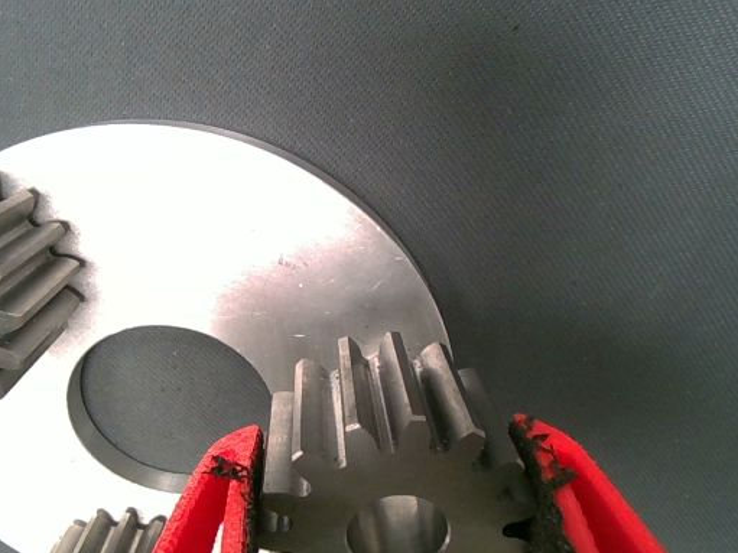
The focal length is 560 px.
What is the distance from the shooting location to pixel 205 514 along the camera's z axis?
73 millimetres

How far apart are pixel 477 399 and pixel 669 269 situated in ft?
0.230

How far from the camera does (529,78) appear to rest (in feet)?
0.376

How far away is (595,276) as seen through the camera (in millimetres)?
131

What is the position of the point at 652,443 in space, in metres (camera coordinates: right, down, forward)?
(0.075, 0.045, 0.149)

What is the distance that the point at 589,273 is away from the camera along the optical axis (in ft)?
0.428

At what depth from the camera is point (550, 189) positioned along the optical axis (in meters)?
0.123

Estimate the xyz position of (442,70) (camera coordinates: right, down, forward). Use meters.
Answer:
(0.015, -0.041, 0.113)

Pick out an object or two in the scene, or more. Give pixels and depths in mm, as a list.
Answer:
- plate (234, 272): 119 mm
- smaller gear (356, 436): 77 mm

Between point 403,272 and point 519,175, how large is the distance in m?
0.032

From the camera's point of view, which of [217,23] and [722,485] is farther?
[722,485]

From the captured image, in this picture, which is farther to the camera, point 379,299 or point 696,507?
point 696,507

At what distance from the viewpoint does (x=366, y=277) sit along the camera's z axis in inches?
4.78

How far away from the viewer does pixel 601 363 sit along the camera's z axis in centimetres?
13.9

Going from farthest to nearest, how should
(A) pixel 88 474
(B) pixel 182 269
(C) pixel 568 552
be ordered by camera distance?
1. (A) pixel 88 474
2. (B) pixel 182 269
3. (C) pixel 568 552

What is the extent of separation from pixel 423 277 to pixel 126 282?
0.065m

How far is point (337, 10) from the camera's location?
10.8 centimetres
